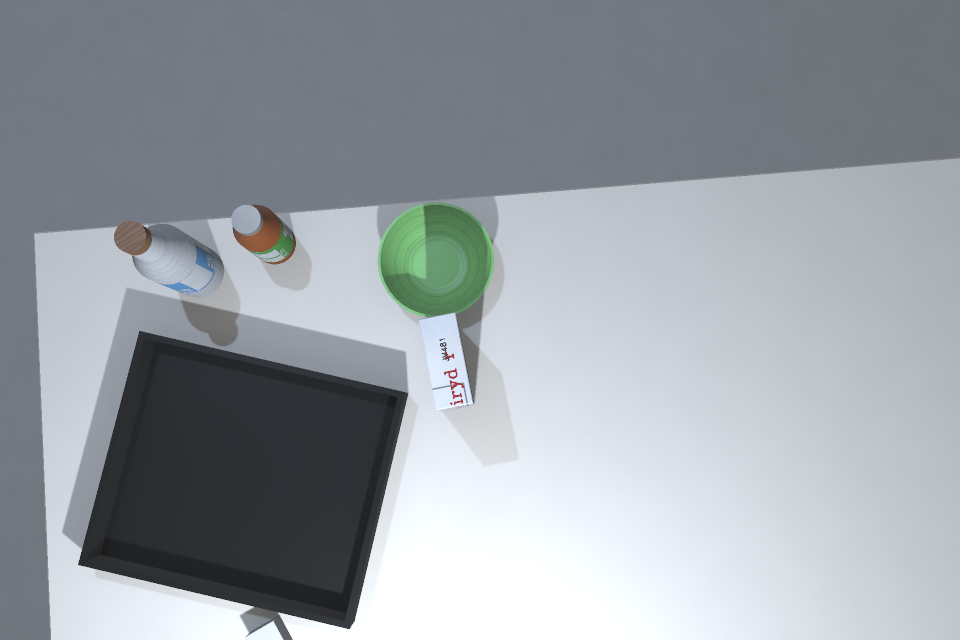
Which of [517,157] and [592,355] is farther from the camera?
[517,157]

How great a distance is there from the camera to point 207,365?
1171 millimetres

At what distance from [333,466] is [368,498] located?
54 millimetres

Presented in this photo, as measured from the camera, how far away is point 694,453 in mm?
1163

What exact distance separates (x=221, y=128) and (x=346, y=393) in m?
1.135

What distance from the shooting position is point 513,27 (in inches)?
84.27

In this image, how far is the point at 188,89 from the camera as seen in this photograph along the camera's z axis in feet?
6.986

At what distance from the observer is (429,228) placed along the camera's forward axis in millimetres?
1178

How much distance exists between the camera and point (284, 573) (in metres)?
1.148

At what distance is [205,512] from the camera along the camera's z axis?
1155 millimetres

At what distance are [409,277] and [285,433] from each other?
227 mm

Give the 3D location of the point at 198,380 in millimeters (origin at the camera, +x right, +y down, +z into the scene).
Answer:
(-322, 69, 1169)

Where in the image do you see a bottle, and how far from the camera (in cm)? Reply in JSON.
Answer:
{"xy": [171, 258], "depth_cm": 102.1}

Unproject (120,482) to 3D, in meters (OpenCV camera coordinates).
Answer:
(-0.407, 0.184, 1.158)

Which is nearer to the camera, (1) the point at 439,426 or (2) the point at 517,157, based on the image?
(1) the point at 439,426

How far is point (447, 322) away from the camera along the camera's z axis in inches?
39.87

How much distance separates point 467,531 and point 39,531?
4.116 feet
